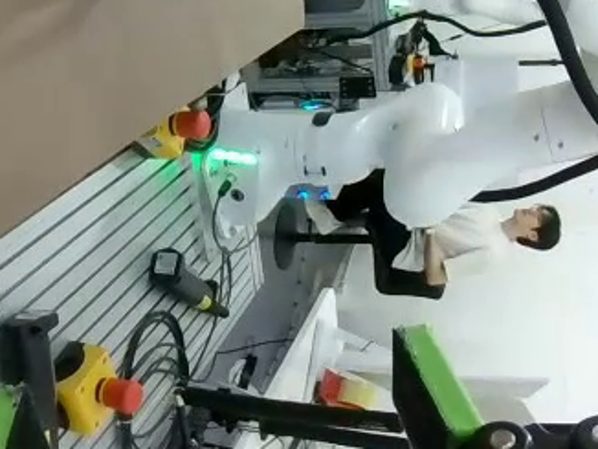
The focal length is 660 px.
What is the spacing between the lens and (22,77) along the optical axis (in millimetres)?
460

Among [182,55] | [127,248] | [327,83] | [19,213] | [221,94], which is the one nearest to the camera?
[19,213]

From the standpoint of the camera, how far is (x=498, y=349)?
400.0 centimetres

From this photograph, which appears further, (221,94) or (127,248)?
(221,94)

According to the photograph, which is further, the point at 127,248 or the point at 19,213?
the point at 127,248

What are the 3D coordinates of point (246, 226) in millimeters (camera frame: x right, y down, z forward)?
(-87, 4, 1111)

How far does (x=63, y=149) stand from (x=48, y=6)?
119 millimetres

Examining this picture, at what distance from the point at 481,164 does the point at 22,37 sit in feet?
2.095

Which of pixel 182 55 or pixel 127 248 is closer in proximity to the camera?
pixel 182 55

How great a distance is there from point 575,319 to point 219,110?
362.8cm

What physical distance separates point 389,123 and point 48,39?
2.059 ft

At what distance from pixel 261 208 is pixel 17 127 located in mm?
655

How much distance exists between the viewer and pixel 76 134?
532 mm

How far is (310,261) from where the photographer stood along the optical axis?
4.297m

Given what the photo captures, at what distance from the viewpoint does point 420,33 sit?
2892 millimetres

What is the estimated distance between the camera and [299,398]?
1327mm

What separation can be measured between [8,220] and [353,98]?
8.396 feet

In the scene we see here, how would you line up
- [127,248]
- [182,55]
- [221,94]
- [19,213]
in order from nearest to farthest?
[19,213]
[182,55]
[127,248]
[221,94]

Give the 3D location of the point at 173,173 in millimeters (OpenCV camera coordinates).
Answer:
(-187, -76, 978)

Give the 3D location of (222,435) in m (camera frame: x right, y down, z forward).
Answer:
(-0.118, 0.351, 1.057)

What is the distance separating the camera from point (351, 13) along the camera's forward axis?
2.693 metres

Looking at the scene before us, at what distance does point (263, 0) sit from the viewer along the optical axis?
2.952 feet

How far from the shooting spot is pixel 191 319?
41.94 inches
